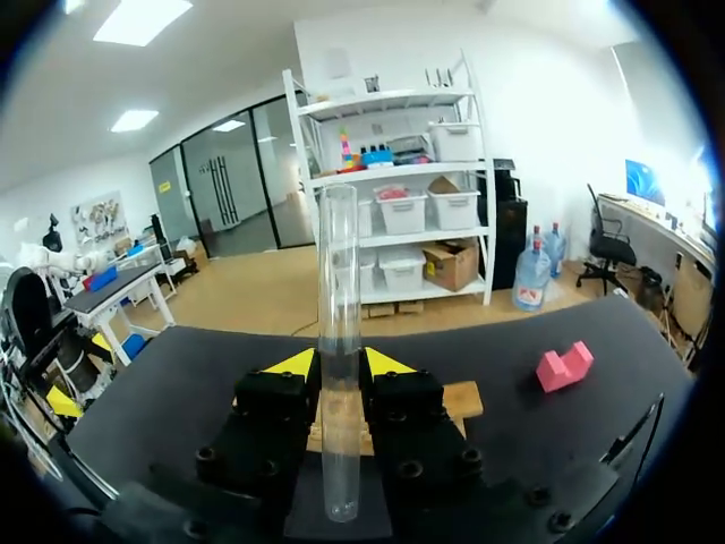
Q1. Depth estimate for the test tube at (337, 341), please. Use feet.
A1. 0.3

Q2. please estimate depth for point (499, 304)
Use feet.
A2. 4.9

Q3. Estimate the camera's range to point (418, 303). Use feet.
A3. 5.4

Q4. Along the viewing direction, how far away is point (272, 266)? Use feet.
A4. 9.8

